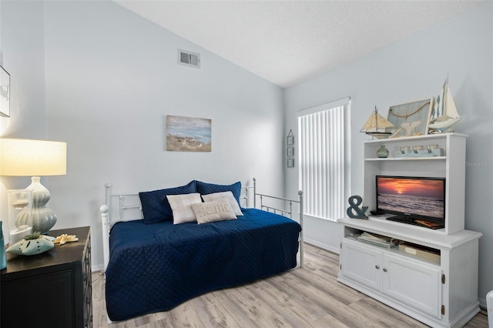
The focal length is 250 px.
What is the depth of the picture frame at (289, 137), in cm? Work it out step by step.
Endpoints: (290, 129), (290, 146)
Actual size ≈ 30.1 cm
Apparent size = 146 − 129 = 17 px
Distance from the camera = focal length × actual size ÷ apparent size = 250 × 30.1 ÷ 17 = 442.6 cm
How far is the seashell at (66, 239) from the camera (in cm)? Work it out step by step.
Endpoints: (53, 242), (76, 236)
Actual size ≈ 15.1 cm
Apparent size = √((76 − 53)² + (242 − 236)²) = 24 px
Distance from the camera = focal length × actual size ÷ apparent size = 250 × 15.1 ÷ 24 = 157.3 cm
